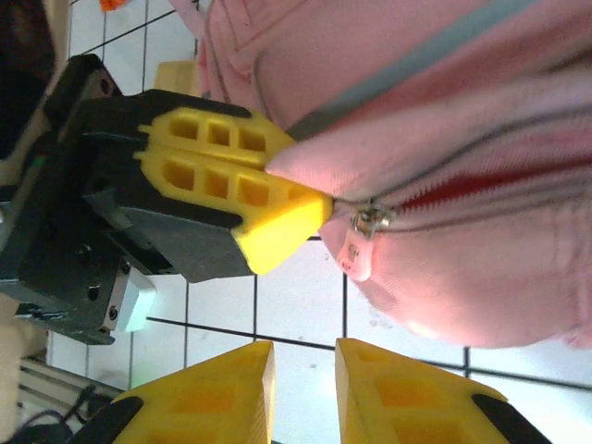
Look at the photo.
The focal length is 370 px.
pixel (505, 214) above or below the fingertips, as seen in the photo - above
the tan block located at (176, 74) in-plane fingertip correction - left 136 mm / up 43 mm
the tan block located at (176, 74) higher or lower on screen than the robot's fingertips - higher
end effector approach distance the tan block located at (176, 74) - 366 mm
